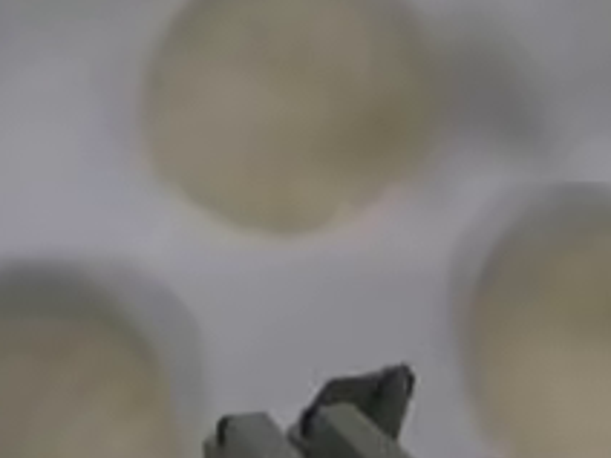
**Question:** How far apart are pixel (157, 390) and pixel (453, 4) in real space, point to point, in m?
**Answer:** about 0.150 m

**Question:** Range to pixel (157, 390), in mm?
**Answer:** about 304 mm

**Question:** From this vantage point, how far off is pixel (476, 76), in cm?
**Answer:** about 30.8 cm

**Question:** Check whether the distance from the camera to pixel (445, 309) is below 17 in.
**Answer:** yep

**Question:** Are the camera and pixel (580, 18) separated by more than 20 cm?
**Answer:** yep

